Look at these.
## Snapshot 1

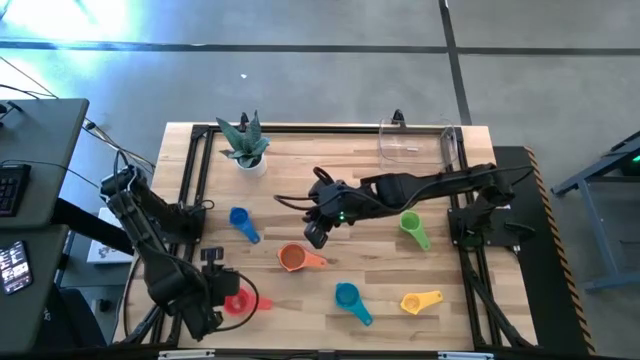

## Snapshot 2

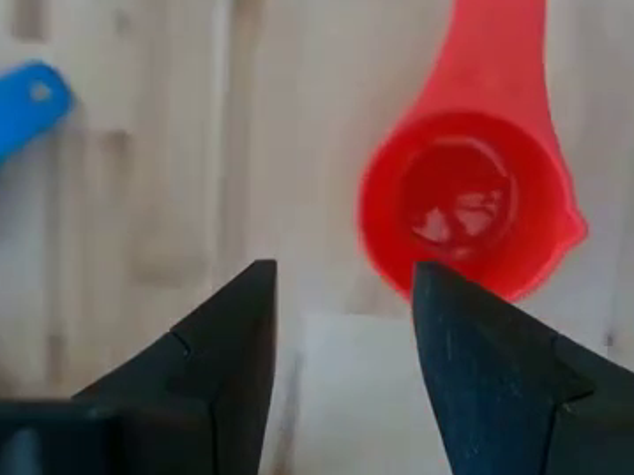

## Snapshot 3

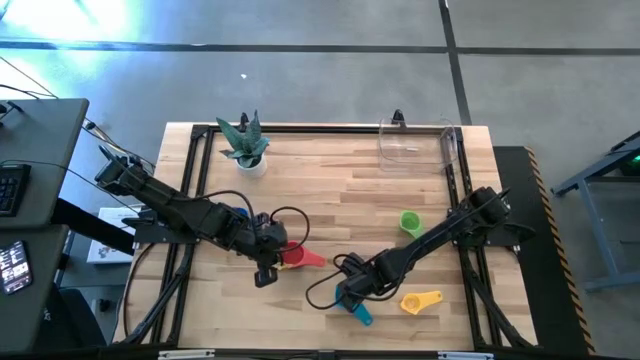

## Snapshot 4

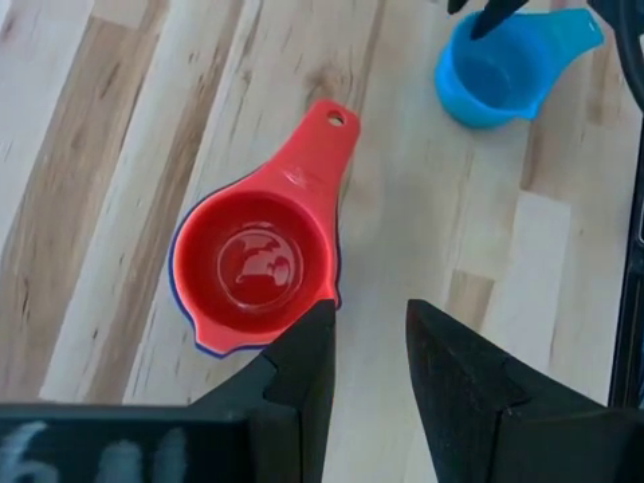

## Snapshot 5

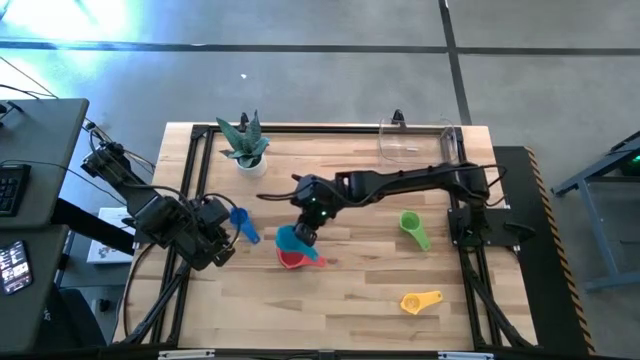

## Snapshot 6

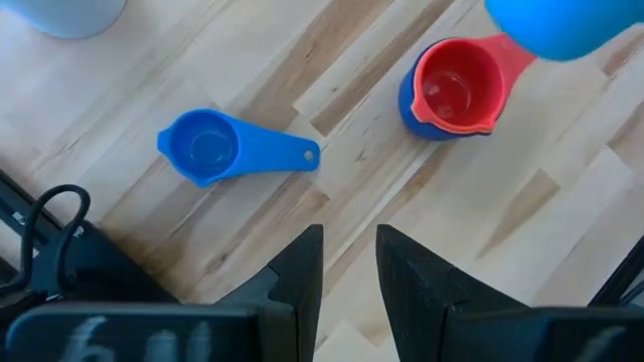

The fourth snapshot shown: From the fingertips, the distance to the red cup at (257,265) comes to 15.6 cm.
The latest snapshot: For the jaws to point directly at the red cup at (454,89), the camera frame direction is up.
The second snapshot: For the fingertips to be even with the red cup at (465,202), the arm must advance 12.8 cm.
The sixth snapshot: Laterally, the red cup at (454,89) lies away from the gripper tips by 11.3 cm right.
